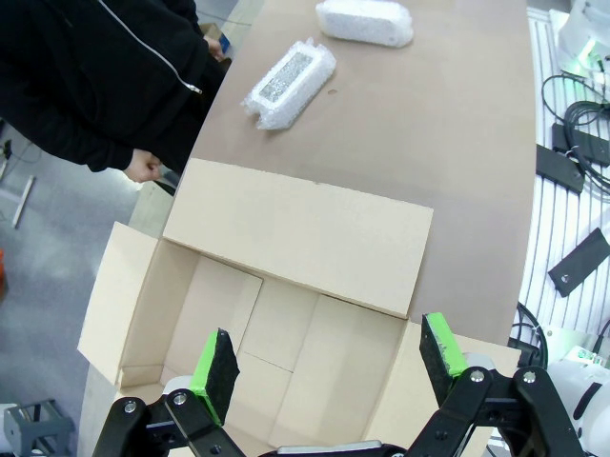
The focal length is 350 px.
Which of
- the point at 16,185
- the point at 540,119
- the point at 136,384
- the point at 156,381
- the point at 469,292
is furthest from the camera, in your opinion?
the point at 16,185

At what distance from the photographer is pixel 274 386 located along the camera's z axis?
1.533 feet

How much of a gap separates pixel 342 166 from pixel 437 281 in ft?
0.745

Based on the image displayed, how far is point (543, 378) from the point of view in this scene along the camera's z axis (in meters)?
0.080

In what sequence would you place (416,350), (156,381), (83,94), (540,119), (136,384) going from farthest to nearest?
(540,119), (83,94), (156,381), (136,384), (416,350)

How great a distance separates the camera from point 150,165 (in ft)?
2.519

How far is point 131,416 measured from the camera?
8.3 cm

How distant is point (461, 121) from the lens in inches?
19.42

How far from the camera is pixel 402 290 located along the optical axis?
14.04 inches

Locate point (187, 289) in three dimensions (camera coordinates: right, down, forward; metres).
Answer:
(-0.195, 0.096, 0.544)

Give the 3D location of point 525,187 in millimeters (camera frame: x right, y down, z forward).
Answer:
(331, -67, 441)

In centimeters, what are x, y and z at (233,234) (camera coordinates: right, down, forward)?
(-9.0, 0.4, 42.9)

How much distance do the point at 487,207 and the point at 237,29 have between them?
2.099 m

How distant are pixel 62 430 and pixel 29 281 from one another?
117.8 centimetres

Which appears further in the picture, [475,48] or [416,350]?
[475,48]

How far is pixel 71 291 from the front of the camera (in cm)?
185.1

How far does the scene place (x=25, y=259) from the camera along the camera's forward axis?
2107 mm

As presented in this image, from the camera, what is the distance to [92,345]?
463 millimetres

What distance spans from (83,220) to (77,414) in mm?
1279

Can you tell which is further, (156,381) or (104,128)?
(104,128)

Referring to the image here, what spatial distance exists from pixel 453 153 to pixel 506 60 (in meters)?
0.235

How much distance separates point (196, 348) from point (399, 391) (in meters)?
0.332

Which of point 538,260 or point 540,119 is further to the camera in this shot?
point 540,119
